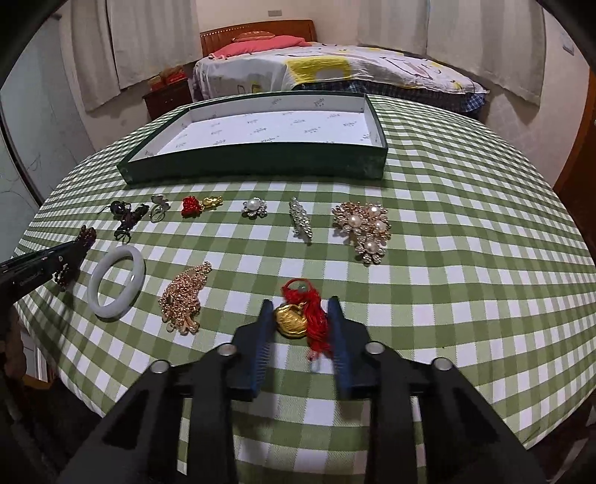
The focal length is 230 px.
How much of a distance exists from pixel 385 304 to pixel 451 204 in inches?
5.09

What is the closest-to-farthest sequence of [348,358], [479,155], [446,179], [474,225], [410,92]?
[348,358]
[474,225]
[446,179]
[479,155]
[410,92]

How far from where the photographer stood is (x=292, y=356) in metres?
0.115

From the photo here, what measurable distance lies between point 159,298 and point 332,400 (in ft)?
0.436

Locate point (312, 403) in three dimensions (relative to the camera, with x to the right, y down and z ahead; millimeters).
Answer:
(6, 79, 98)

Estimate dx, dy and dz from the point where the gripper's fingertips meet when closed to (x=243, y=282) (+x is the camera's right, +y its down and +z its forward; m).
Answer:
(-0.039, -0.015, 0.017)

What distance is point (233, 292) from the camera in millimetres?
142

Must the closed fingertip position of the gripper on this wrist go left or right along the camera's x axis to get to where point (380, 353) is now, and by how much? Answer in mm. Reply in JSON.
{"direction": "right", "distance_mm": 26}

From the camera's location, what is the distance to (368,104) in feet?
0.925

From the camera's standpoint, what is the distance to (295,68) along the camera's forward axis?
19.63 inches

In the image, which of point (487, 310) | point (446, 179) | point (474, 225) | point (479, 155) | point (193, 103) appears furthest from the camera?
point (193, 103)

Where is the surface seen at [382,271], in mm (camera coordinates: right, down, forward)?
(54, 14, 145)

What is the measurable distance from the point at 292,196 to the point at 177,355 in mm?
154

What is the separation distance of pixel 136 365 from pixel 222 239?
0.117 meters

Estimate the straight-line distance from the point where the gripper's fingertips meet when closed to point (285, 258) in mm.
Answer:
42

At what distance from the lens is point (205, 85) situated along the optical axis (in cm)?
139.9

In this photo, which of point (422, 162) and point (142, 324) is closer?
point (142, 324)

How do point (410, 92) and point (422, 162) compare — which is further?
point (410, 92)

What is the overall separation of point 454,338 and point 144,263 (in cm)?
23.6

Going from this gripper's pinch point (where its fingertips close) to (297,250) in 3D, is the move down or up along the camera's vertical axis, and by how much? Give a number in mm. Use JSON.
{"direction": "up", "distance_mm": 36}

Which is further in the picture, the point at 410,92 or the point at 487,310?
the point at 410,92

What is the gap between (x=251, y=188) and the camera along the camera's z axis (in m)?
0.208

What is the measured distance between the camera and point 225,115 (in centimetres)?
35.5

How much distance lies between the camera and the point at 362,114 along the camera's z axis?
1.044 ft

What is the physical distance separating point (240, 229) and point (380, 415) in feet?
0.521

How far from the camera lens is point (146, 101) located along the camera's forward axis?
4.698 feet

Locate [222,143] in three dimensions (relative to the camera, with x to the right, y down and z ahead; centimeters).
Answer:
(-10.9, -14.8, 28.0)
